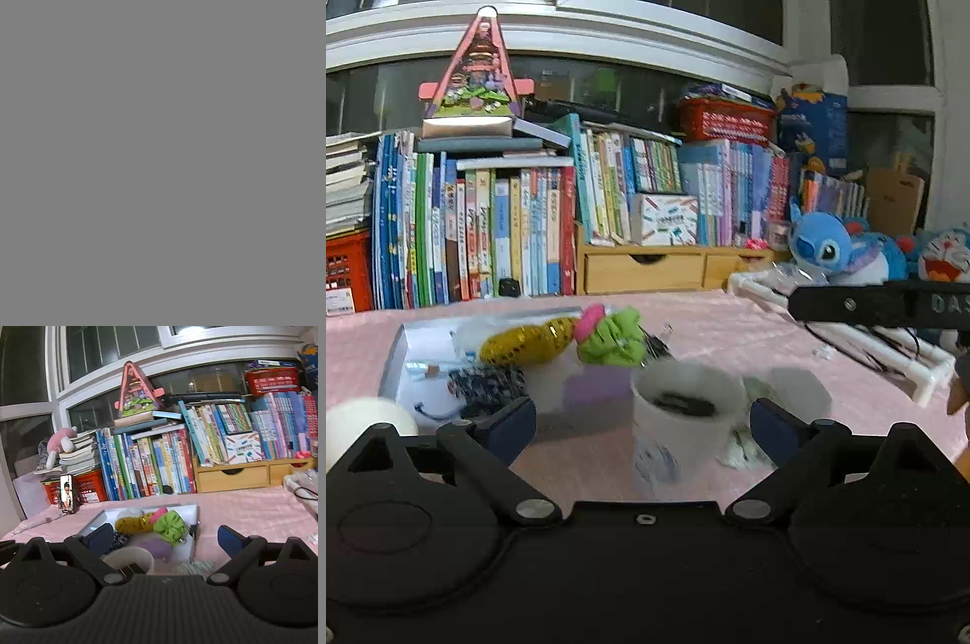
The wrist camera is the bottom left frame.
From the viewpoint of this photo, point (69, 378) is eight hundred eighty-nine millimetres away.
The cup near (129, 561) sits two hundred fifty-two millimetres from the camera.
From the viewpoint of this photo, point (252, 353) is five hundred forty-five millimetres away.
As the crow flies, the tray near (95, 521) to point (252, 353) is eight hundred eighty-seven millimetres.
Looking at point (142, 344) and the tray near (95, 521), what sits nearer the lens is the tray near (95, 521).
From the lens, point (47, 359) is about seven hundred seventy-four millimetres away.
